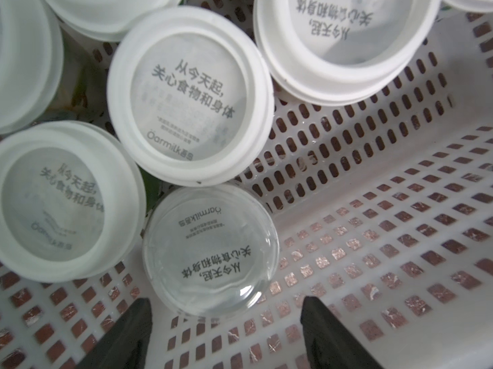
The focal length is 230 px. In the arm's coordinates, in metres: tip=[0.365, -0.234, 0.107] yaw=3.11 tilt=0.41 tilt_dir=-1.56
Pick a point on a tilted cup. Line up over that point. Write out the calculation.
Tilted cup: pixel (211, 249)
Going straight down, the gripper lands at: (226, 275)
Error right in the picture ≈ -0.008 m
Error up in the picture ≈ 0.013 m
Picture right, in the arm's axes = (cos(yaw), sin(yaw)) = (cos(3.11), sin(3.11)) = (-1.000, 0.032)
Picture up, in the arm's axes = (-sin(yaw), cos(yaw)) = (-0.032, -1.000)
Move = error right · picture right + error up · picture up = -0.008 · (-1.000, 0.032) + 0.013 · (-0.032, -1.000) = (0.008, -0.013) m
New position = tip + move = (0.365, -0.234) + (0.008, -0.013) = (0.373, -0.247) m
Length of the move = √(0.008² + (-0.013)²) = 0.015 m
Lined up before moving (within 0.02 m)? 0.015 < 0.02, so yes
